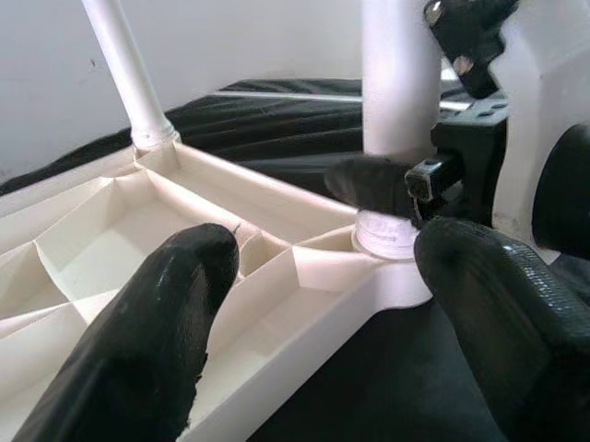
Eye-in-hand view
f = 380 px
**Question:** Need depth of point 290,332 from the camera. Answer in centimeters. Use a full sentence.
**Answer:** Relative to the camera, point 290,332 sits at a depth of 20.6 cm.

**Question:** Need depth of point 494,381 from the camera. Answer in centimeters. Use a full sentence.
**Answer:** Relative to the camera, point 494,381 sits at a depth of 7.0 cm.

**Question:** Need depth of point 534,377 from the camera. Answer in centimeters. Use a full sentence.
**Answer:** Relative to the camera, point 534,377 sits at a depth of 6.0 cm.

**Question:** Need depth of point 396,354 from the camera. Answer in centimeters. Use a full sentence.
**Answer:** Relative to the camera, point 396,354 sits at a depth of 19.2 cm.

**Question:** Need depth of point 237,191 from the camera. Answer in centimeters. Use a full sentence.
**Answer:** Relative to the camera, point 237,191 sits at a depth of 33.3 cm.

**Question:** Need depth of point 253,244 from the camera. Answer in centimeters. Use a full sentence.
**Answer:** Relative to the camera, point 253,244 sits at a depth of 24.6 cm.

